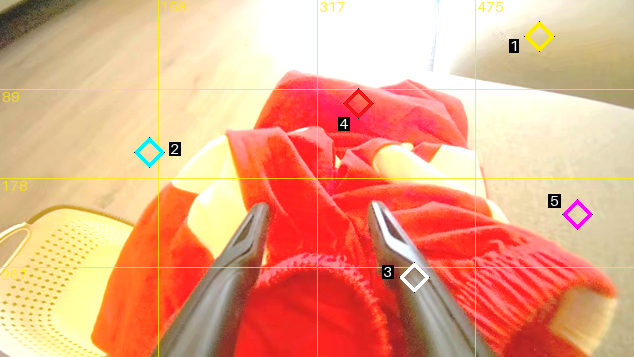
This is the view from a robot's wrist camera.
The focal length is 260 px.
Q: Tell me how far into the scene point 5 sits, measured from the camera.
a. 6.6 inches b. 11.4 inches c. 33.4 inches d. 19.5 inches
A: a
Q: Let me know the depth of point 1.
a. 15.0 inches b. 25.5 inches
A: a
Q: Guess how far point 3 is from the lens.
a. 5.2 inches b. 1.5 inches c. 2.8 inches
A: c
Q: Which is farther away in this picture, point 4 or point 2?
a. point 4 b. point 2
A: b
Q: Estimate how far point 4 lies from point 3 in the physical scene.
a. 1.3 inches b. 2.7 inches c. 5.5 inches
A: c
